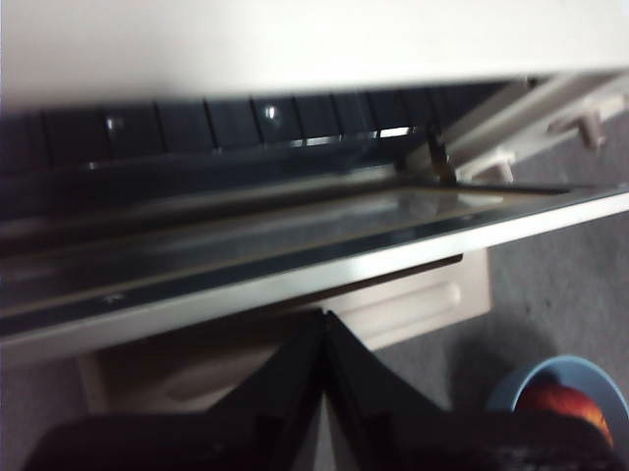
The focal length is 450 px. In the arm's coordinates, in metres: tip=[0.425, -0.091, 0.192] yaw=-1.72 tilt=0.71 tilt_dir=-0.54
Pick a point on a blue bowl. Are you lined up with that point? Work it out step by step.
Blue bowl: at (573, 372)
Spot straight below the gripper: (238, 358)
Error right in the picture ~ 0.234 m
Error up in the picture ~ -0.009 m
Picture right, in the arm's axes = (cos(yaw), sin(yaw)) = (cos(-1.72), sin(-1.72)) = (-0.149, -0.989)
Picture up, in the arm's axes = (-sin(yaw), cos(yaw)) = (0.989, -0.149)
Move = error right * picture right + error up * picture up = 0.234 * (-0.149, -0.989) + (-0.009) * (0.989, -0.149) = (-0.044, -0.230) m
New position = tip + move = (0.425, -0.091) + (-0.044, -0.230) = (0.381, -0.321) m
Distance to move = sqrt((-0.044)**2 + (-0.230)**2) = 0.234 m
Lined up (within 0.02 m)? 0.234 >= 0.02, so no
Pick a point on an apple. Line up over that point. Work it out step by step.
Apple: at (562, 399)
Spot straight below the gripper: (238, 358)
Error right in the picture ~ 0.219 m
Error up in the picture ~ -0.028 m
Picture right, in the arm's axes = (cos(yaw), sin(yaw)) = (cos(-1.72), sin(-1.72)) = (-0.149, -0.989)
Picture up, in the arm's axes = (-sin(yaw), cos(yaw)) = (0.989, -0.149)
Move = error right * picture right + error up * picture up = 0.219 * (-0.149, -0.989) + (-0.028) * (0.989, -0.149) = (-0.060, -0.212) m
New position = tip + move = (0.425, -0.091) + (-0.060, -0.212) = (0.365, -0.303) m
Distance to move = sqrt((-0.060)**2 + (-0.212)**2) = 0.220 m
Lined up to begin with (within 0.02 m)? 0.220 >= 0.02, so no
